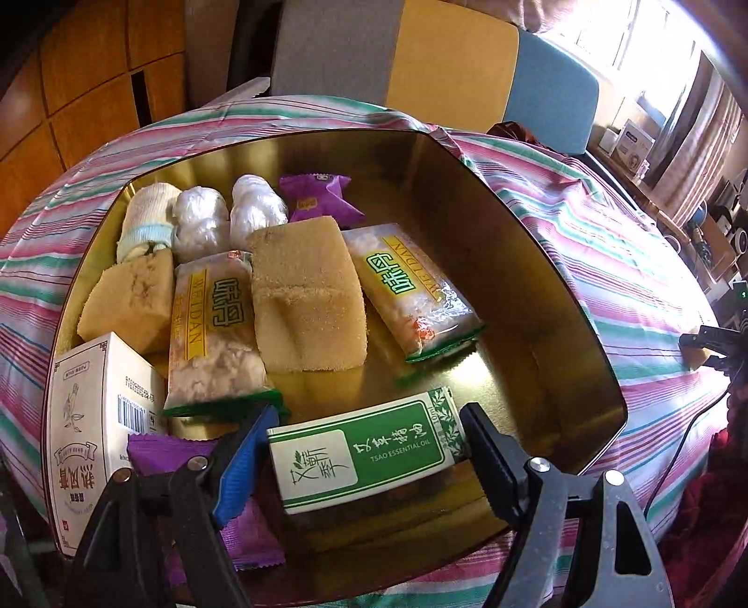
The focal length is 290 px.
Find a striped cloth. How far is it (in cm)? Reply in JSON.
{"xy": [601, 271], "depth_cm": 24.3}
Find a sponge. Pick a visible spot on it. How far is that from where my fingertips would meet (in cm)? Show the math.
Where the fingertips would meet: pixel (367, 401), depth ≈ 13.1 cm
Sponge: pixel (307, 298), depth ≈ 9.7 cm
Ahead = object depth - fingertip depth = 9.7 - 13.1 = -3.4 cm
Right of the fingertips ≈ -2.0 cm
Down from the fingertips ≈ -4.4 cm
Straight-line distance = √(ahead² + right² + down²) = √((-3.4)² + (-2.0)² + (-4.4)²) = 5.9 cm
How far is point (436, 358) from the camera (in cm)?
16.0
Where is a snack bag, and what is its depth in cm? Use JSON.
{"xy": [427, 315], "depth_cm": 14.2}
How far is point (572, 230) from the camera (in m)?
0.273
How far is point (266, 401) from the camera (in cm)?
11.9
